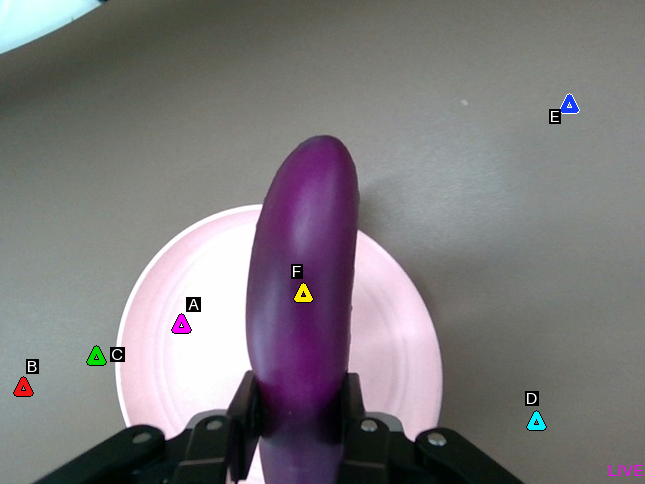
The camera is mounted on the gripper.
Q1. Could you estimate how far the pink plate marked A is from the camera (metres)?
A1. 0.252 metres

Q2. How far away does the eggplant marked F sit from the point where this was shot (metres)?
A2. 0.124 metres

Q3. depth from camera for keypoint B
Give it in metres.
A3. 0.282 metres

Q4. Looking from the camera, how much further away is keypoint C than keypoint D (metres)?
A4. 0.043 metres

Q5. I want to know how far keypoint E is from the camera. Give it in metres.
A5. 0.229 metres

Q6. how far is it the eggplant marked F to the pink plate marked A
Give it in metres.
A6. 0.158 metres

